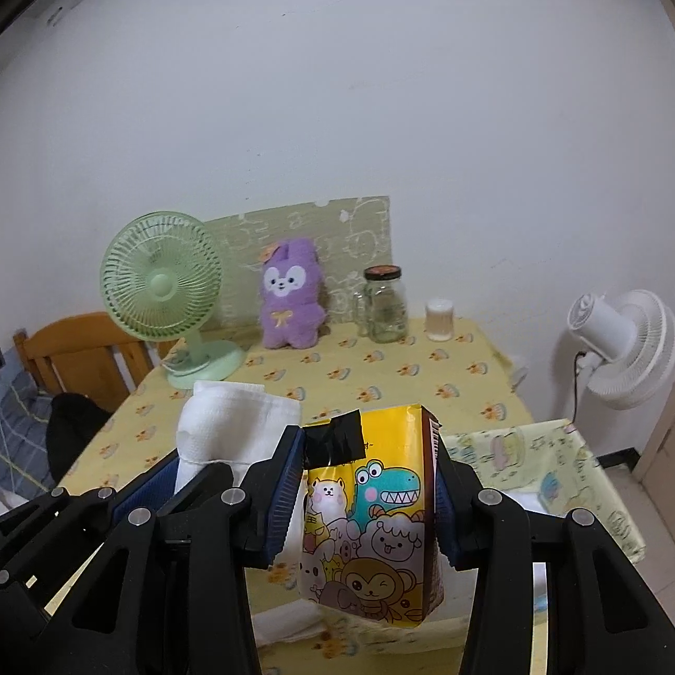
The width of the purple plush is 11.5 cm.
From the viewpoint of this photo, the green fan at (x=161, y=271) is 40.8 cm away.
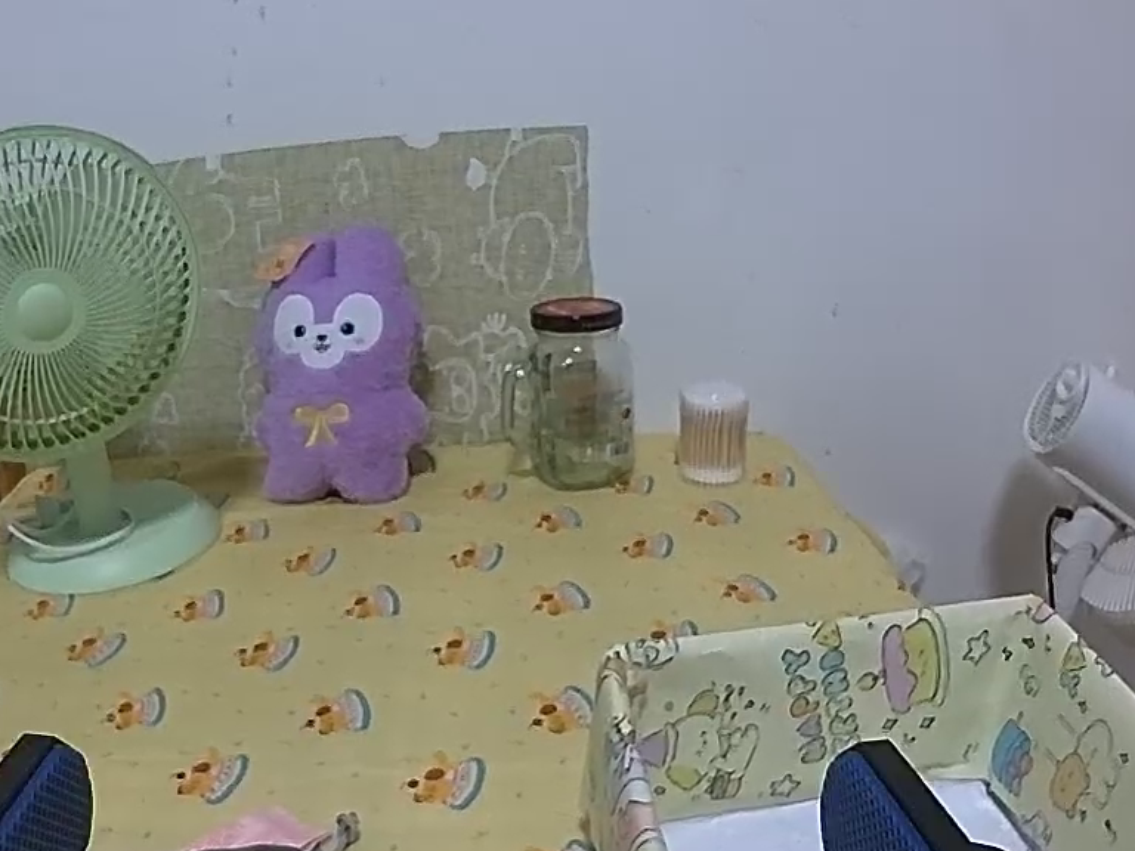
The width of the purple plush toy is 12.0 cm.
From the viewpoint of this photo, the purple plush toy is 70.3 cm away.
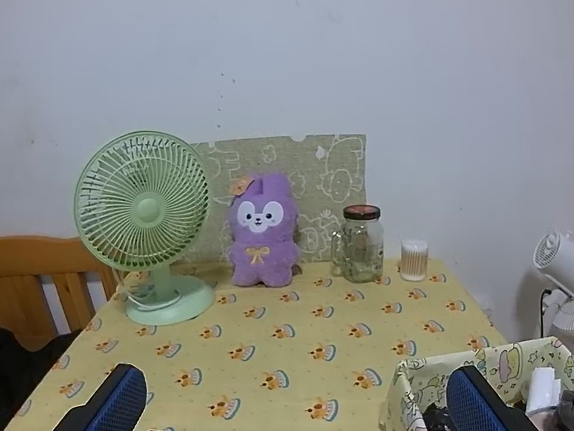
The width of the purple plush bunny is 12.3 cm.
From the viewpoint of this photo, the beige patterned board at (x=322, y=167) is 74.3 cm away.
